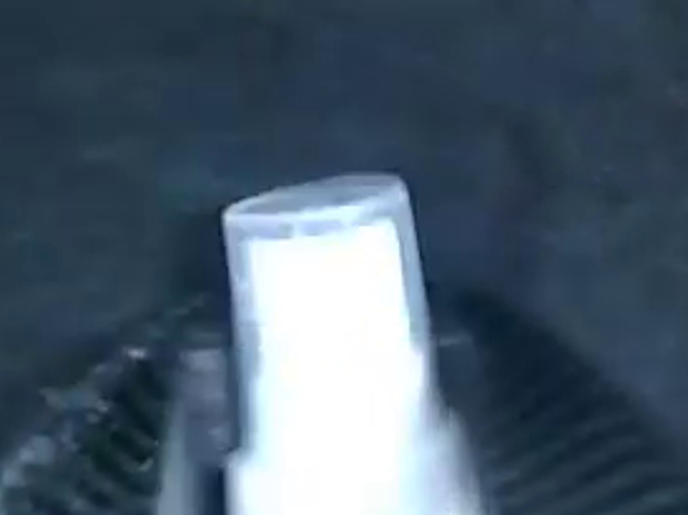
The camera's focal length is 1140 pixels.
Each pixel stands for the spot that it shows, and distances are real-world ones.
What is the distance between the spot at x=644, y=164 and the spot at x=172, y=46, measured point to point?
Approx. 5.3 cm
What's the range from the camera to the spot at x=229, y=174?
Approx. 11.4 cm
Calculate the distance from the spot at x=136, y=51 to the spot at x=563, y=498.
Approx. 5.6 cm
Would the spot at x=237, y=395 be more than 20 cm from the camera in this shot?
No
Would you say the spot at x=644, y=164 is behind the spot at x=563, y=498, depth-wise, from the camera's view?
Yes
